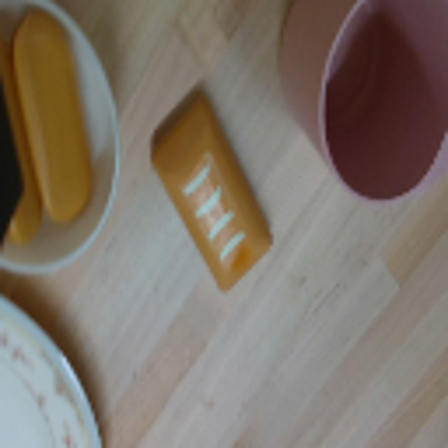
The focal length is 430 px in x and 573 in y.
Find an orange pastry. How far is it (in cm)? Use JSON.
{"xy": [211, 215], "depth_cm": 29.3}
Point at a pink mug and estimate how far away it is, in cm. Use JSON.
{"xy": [376, 96], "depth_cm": 31.1}
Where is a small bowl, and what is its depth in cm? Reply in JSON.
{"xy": [89, 148], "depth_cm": 29.1}
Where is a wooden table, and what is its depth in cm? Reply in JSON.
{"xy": [351, 334], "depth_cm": 35.4}
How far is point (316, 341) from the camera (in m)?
0.353
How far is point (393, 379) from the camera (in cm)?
37.0
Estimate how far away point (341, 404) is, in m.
0.372
